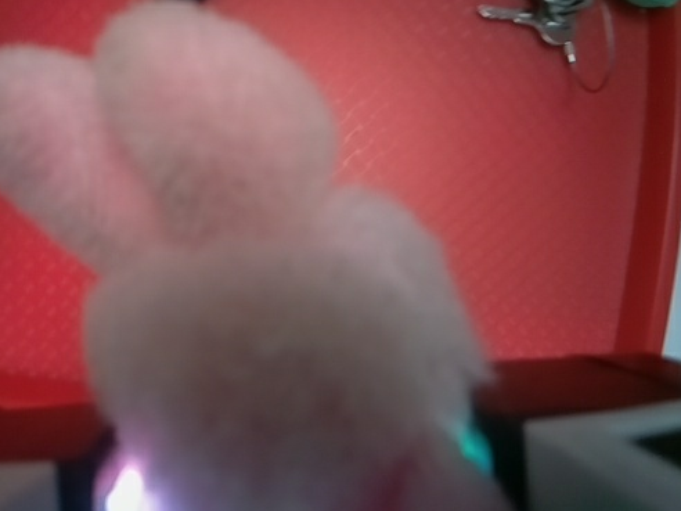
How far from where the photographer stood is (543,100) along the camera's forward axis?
0.227m

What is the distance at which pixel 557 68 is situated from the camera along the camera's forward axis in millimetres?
226

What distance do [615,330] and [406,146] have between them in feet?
0.478

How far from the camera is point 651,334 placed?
230 mm

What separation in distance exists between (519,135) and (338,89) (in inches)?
3.54

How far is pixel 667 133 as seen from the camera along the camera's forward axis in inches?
8.77

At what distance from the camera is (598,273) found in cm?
24.0

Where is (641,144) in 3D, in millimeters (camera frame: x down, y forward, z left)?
(-55, 234, -150)

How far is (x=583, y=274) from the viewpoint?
23.9cm

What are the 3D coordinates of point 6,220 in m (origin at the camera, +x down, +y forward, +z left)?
(-0.017, 0.198, 0.159)

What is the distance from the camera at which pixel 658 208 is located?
0.746 feet

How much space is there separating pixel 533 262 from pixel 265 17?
0.174 meters

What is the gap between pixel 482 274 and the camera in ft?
0.759

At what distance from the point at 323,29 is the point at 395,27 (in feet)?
0.110

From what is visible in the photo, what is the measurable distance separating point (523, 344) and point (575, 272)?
0.145 feet

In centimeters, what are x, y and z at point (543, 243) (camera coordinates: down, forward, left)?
(-0.6, 23.4, -10.0)

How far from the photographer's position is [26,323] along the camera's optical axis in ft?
0.668

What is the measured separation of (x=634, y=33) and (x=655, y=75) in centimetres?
2.3
